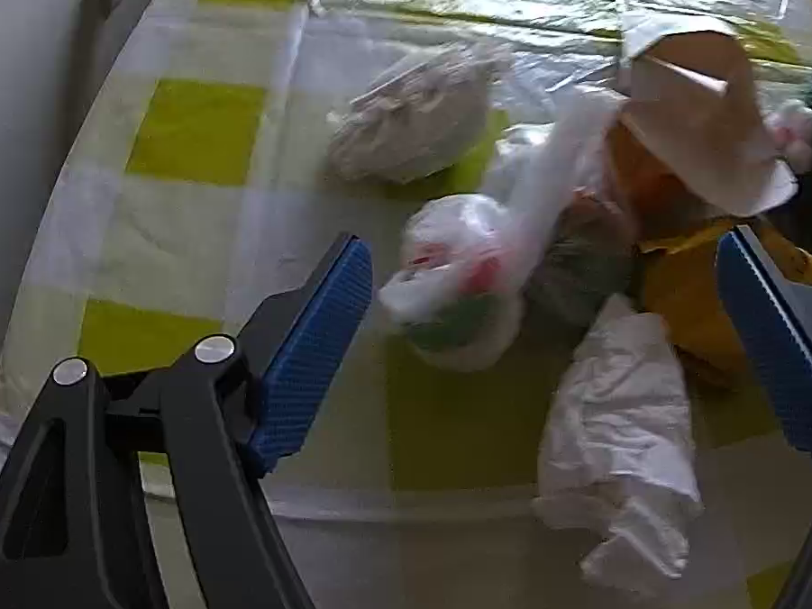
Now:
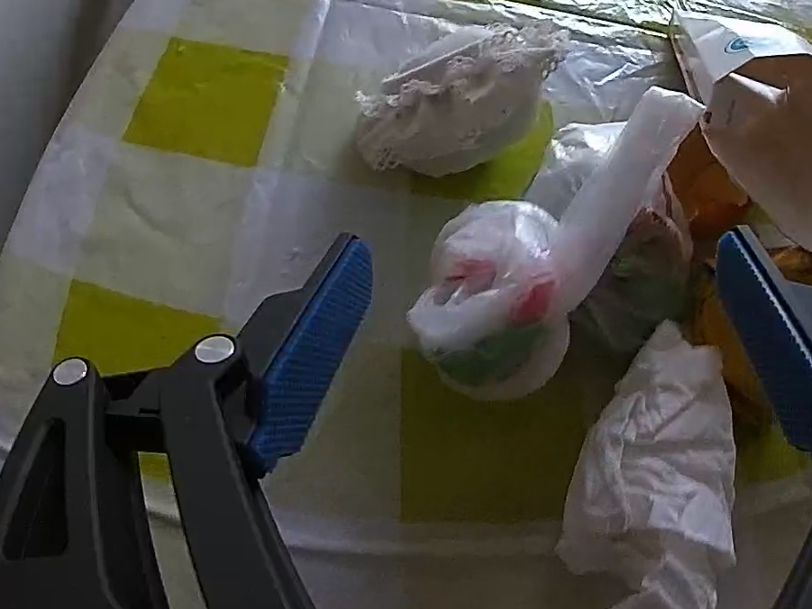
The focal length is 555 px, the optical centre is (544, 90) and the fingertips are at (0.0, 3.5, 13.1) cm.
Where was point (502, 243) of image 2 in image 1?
[454, 227]
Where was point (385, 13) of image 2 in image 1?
[351, 42]
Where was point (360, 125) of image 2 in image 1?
[333, 142]
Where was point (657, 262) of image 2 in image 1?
[600, 241]
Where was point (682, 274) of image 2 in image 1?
[626, 251]
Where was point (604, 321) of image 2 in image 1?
[559, 297]
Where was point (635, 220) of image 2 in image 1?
[571, 202]
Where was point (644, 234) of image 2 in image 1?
[585, 216]
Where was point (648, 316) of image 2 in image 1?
[598, 290]
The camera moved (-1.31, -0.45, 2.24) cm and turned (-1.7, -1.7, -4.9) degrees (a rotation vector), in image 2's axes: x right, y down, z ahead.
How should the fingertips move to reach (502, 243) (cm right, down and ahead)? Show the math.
Match in image 1: (454, 227)
Lens distortion: small
With the camera's turn undone = (454, 227) rotated by (1.7, 1.7, 4.9) degrees = (461, 202)
Disparity in x = 461 − 502 = -41 px
Pixels from centre = 461 − 544 = -83 px
Depth = (focal length × move right − pixels from centre × move ahead) ÷ disparity = (555 × (-1.31) − (-83) × 2.24) ÷ (-41) = (-727.05 − (-185.92)) ÷ (-41) = -541.13 ÷ (-41) = 13.2 cm
Right of the camera ≈ -1.0 cm
Down from the camera ≈ 3.8 cm
Offset = (right, down, depth) − fingertips = (-1.0, 3.8, 13.2) − (0.0, 3.5, 13.1) = (-1.0, 0.3, 0.1) cm
Between the fingers? yes
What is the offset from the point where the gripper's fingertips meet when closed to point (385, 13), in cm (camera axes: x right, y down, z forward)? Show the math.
Match in image 1: (351, 42)
Lens distortion: too large to triangulate
Depth ≈ 24.5 cm
Right of the camera ≈ -7.3 cm
Down from the camera ≈ -3.5 cm
Offset = (right, down, depth) − fingertips = (-7.3, -3.5, 24.5) − (0.0, 3.5, 13.1) = (-7.3, -7.0, 11.4) cm
Between the fingers? no
